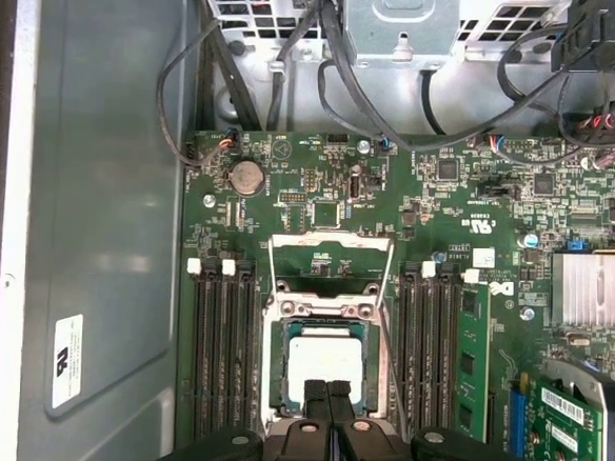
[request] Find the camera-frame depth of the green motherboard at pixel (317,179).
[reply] 25.8 cm
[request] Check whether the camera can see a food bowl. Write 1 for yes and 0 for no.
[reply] 0
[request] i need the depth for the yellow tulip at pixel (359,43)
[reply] Not visible
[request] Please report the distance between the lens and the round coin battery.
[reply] 25.4 cm
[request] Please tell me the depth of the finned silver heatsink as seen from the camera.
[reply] 24.1 cm
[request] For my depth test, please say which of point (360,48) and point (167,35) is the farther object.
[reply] Point (167,35)
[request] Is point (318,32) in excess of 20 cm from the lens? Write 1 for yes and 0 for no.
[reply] 1
